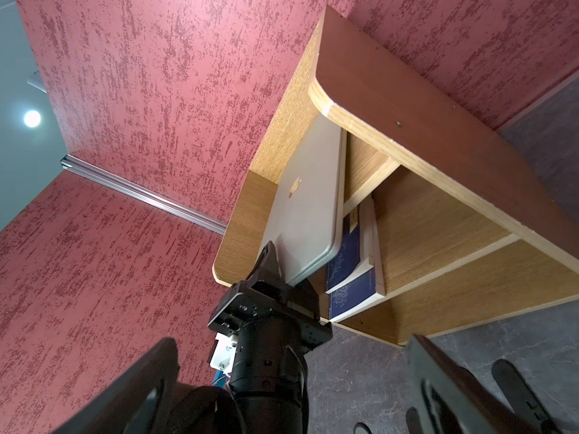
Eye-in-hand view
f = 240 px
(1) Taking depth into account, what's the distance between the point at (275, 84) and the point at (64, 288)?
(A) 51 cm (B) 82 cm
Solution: (B) 82 cm
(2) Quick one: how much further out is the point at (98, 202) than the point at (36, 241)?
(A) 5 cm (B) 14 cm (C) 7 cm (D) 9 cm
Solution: (B) 14 cm
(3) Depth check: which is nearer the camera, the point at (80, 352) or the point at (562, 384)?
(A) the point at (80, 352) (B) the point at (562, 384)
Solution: (B) the point at (562, 384)
